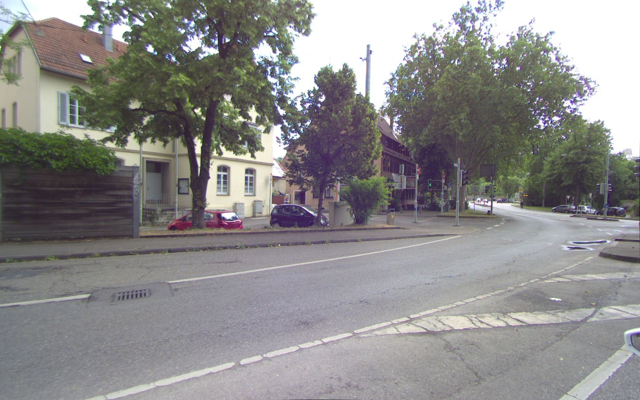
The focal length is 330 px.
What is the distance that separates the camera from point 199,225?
12.4 meters

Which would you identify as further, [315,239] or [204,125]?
[204,125]

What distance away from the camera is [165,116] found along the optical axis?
1351cm

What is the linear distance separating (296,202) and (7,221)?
34.7 metres

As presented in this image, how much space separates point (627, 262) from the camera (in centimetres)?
821

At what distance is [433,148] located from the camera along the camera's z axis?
40.4 m

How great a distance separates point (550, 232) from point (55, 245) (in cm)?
1935

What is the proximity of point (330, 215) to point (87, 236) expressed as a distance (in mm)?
10561

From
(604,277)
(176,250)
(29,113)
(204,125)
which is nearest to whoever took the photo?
(604,277)

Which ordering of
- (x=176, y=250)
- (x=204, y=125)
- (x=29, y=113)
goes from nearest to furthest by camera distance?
1. (x=176, y=250)
2. (x=204, y=125)
3. (x=29, y=113)

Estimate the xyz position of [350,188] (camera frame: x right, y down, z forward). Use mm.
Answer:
(1332, -640, 15781)

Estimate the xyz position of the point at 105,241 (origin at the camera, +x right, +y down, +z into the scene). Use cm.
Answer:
(-566, 98, 857)

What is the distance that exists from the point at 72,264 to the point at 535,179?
84.8 m

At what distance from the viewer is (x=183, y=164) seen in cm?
2350

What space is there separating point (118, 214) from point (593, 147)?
80.6 metres

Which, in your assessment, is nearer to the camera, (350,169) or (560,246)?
(560,246)

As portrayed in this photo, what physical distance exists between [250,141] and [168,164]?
10843mm

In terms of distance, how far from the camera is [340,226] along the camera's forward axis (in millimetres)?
13865

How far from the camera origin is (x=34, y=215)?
861 cm

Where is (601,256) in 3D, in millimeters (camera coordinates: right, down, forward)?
(7756, 1448, 9117)

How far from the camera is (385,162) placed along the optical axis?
126ft

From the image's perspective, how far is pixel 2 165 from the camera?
27.1ft
